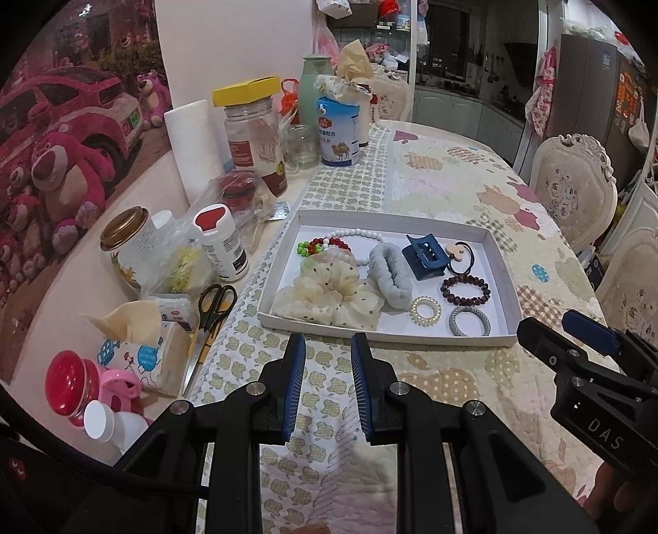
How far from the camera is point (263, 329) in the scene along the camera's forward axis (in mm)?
304

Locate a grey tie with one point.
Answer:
(468, 321)

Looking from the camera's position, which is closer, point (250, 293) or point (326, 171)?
point (250, 293)

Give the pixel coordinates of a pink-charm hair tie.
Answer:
(458, 251)

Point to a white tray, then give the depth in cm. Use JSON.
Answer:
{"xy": [500, 283], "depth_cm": 32.2}

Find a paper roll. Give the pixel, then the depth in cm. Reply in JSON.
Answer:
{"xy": [198, 143], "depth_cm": 34.8}

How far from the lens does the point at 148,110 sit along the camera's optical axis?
0.262 meters

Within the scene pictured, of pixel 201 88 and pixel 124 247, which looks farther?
pixel 201 88

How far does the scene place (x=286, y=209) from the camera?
472mm

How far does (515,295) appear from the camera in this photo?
0.923 feet

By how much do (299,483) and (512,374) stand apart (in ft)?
0.918

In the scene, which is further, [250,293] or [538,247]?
[538,247]

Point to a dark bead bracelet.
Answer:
(464, 289)

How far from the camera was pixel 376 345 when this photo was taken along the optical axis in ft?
0.942

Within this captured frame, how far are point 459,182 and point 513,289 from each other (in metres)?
0.363

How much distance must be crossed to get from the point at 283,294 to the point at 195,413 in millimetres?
237

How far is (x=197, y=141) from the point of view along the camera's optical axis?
1.132 ft

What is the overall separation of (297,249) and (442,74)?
3.805 meters

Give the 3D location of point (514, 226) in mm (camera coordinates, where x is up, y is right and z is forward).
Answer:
(106, 397, 428)

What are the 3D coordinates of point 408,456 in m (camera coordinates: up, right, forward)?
(-0.047, 0.021, 0.051)

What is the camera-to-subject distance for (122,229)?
229mm

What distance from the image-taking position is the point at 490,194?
0.508 meters

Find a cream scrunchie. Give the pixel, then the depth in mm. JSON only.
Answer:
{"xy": [329, 299], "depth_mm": 294}
